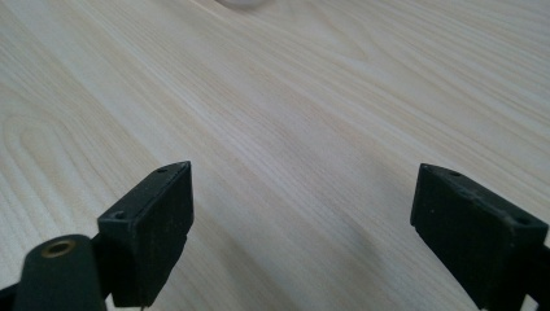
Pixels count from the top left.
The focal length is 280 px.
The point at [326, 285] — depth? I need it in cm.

10.9 centimeters.

